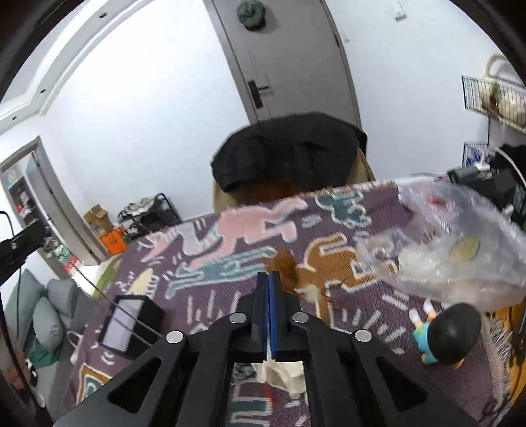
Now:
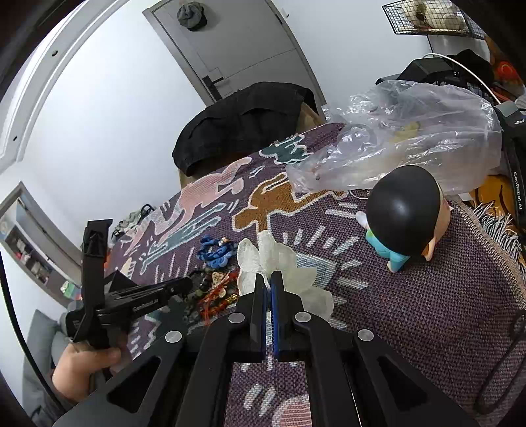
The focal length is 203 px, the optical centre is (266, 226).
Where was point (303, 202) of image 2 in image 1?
[363, 280]
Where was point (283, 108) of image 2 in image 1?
[341, 151]
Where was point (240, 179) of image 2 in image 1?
[291, 224]
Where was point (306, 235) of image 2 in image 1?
[364, 317]
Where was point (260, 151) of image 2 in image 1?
[316, 198]
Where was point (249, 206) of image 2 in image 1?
[305, 265]
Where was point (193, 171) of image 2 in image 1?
[231, 188]
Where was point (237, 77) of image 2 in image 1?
[282, 90]
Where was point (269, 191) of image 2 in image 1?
[328, 254]
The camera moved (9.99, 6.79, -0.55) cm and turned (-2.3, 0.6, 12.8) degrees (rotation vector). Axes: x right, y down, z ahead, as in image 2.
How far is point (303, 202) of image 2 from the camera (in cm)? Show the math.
In image 1: (363, 280)
Lens distortion: too large to triangulate
Depth ≈ 27.4 cm
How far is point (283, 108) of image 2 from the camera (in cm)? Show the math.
In image 1: (341, 151)
Lens distortion: too large to triangulate
Depth ≈ 50.9 cm
